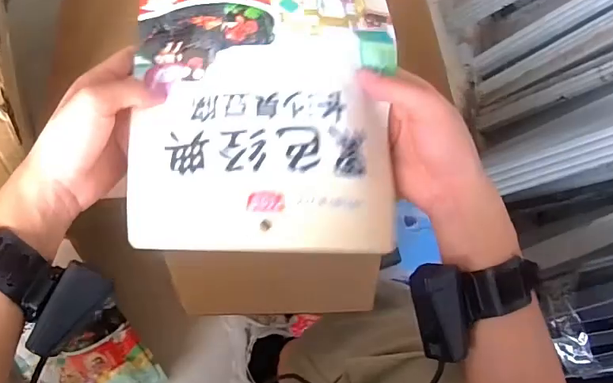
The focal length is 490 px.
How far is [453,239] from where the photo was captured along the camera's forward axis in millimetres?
339

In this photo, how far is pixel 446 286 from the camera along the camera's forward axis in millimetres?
318

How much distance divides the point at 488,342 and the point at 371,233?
0.120 metres

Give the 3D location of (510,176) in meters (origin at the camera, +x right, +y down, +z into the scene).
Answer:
(0.432, -0.039, 0.960)

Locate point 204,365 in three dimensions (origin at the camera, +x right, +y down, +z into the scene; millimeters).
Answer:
(-164, 288, 757)

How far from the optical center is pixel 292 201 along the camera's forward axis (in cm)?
30.9

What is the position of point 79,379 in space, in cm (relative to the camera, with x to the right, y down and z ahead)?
(-32.0, 26.8, 60.3)

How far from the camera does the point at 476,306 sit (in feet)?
1.084

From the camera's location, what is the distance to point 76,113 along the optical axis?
0.910 feet

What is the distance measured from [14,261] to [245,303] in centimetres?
26.4

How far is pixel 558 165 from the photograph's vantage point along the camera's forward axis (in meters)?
0.892

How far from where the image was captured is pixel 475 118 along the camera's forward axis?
1.123 m

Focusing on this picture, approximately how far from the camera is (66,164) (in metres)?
0.283

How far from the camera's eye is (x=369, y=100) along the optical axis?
33.8 centimetres
